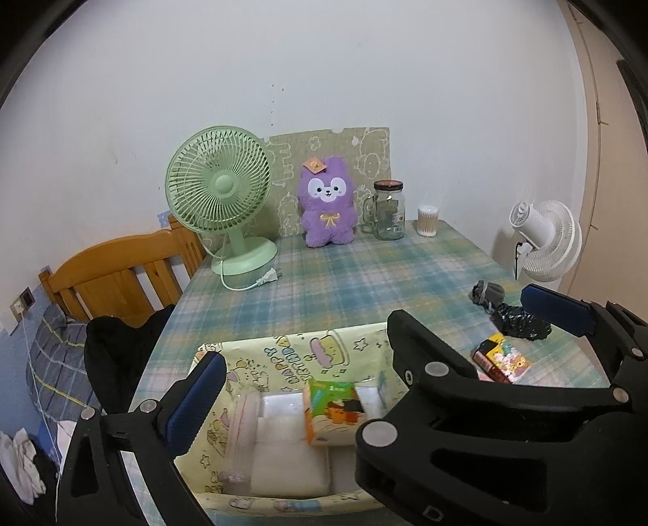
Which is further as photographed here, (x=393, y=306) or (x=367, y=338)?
(x=393, y=306)

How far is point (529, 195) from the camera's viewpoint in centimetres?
68.2

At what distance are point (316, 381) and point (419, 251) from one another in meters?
0.410

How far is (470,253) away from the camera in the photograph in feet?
1.675

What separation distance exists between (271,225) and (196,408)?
0.637 meters

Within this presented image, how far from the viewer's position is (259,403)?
0.817ft

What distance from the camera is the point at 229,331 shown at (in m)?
0.384

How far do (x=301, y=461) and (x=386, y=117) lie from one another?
28.28 inches

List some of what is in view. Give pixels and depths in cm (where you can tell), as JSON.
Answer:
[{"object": "glass jar", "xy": [388, 211]}, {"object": "yellow cartoon-print box", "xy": [283, 352], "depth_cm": 22.8}, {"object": "colourful pack", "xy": [506, 359], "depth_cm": 24.5}, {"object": "wooden headboard", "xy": [118, 271], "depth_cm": 62.8}, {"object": "clear zip bag", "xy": [242, 429]}, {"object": "loose plug cord", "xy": [266, 278]}]

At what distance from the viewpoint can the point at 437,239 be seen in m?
0.584

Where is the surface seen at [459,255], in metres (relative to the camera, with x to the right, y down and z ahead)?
(0.303, -0.064, 0.510)

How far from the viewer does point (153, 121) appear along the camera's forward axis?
444 millimetres

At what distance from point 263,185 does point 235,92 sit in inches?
11.68

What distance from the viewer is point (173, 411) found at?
0.067m

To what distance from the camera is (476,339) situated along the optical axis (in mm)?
309

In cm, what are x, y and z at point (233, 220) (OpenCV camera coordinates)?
(-18.5, -12.5, 45.9)

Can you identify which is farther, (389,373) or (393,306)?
(393,306)

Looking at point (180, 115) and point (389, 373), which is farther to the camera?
point (180, 115)
